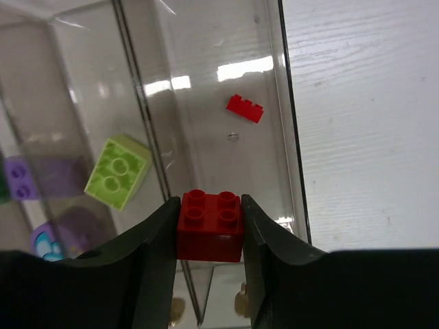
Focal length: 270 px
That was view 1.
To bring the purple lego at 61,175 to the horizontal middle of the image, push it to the right.
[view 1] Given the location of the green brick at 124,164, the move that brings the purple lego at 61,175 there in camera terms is 5.3cm to the right, 0.8cm up and 1.3cm back.
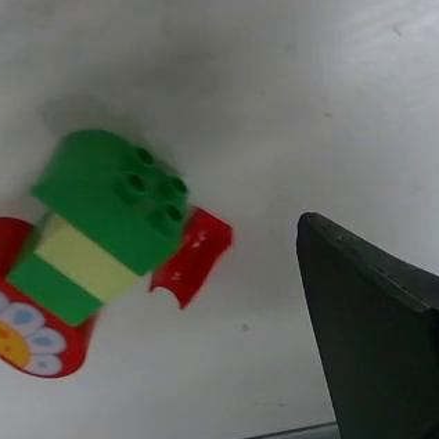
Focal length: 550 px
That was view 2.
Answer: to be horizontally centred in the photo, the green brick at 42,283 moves right.
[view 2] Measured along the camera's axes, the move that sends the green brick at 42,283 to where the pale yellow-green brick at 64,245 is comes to 0.9cm to the right, 1.5cm up and 1.0cm back.
